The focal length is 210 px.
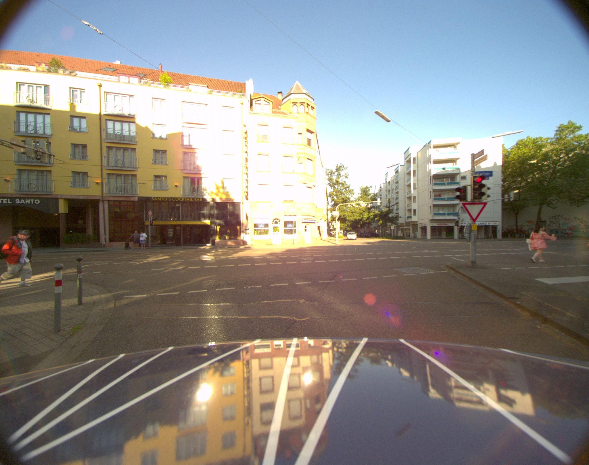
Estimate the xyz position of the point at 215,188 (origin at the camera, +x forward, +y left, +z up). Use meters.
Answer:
(23.03, 8.97, 5.14)

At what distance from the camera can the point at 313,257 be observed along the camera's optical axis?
1212cm

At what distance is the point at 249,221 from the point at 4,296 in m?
19.0

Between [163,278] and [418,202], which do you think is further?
[418,202]

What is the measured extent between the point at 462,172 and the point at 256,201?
127ft

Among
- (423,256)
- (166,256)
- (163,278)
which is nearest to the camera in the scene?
(163,278)

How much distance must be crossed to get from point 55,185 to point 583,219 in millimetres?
77269

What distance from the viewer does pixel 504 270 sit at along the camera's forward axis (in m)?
8.04

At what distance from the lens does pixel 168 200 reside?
2204cm

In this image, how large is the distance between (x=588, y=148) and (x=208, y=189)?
57.2m

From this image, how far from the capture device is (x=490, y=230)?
147 feet

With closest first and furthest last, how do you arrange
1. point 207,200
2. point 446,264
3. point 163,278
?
point 163,278, point 446,264, point 207,200

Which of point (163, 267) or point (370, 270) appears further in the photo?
point (163, 267)

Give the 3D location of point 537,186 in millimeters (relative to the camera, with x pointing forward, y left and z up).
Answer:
(34983, -40926, 8114)

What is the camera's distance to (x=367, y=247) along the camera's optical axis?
20548 mm

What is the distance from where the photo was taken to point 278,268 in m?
8.97

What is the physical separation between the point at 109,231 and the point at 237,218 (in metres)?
12.8

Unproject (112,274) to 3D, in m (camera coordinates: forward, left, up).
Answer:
(8.19, 7.24, -1.58)

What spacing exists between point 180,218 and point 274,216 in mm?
10151

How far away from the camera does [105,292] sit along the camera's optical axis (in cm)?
591

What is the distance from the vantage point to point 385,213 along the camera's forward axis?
45.8 metres

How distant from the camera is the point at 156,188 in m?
21.9

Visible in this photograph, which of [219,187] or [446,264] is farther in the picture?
[219,187]
